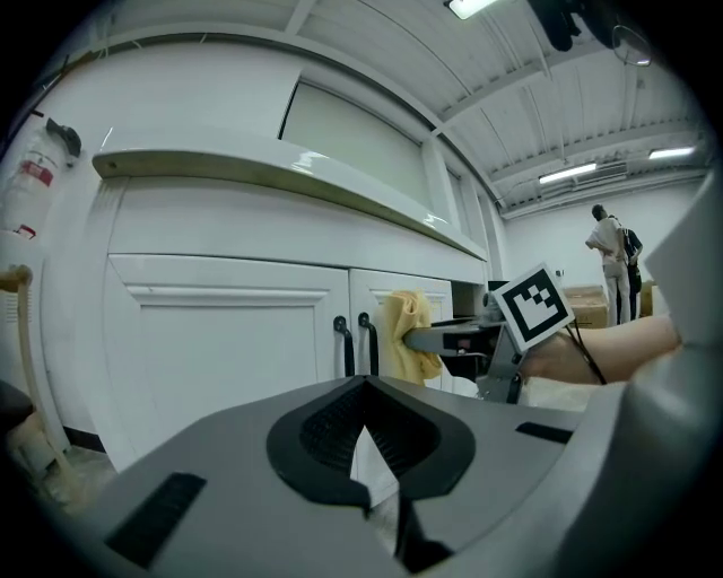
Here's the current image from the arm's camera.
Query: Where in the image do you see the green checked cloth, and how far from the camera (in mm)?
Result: I can't answer that: there isn't a green checked cloth in the photo.
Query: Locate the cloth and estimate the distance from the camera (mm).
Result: (400, 353), 225 mm
